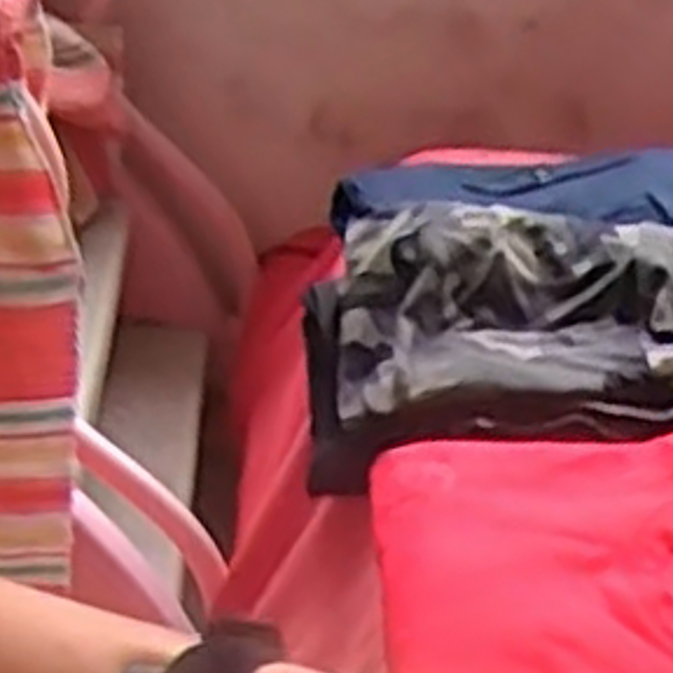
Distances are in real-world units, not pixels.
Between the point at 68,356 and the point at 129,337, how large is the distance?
0.52 m

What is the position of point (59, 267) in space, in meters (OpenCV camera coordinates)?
(-0.151, -0.037, 0.829)

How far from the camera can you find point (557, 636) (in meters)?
0.69

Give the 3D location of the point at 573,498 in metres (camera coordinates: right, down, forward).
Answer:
(0.123, 0.084, 0.779)

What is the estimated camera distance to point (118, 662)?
388mm

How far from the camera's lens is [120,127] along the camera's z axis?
48.06 inches

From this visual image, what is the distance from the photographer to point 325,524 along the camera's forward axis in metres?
0.91

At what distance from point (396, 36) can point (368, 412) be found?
530 millimetres

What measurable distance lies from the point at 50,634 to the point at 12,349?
47.5 cm

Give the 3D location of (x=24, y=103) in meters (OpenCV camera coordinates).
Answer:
(-0.163, -0.120, 0.801)

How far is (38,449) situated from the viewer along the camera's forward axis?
85.6 cm

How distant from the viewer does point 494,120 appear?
135.9 centimetres

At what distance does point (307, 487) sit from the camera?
3.029 feet

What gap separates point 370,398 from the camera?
870mm

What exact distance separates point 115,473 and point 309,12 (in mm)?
497

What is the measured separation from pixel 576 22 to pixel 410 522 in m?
0.66

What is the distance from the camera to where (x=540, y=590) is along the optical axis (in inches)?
27.99

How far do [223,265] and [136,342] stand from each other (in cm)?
10.9
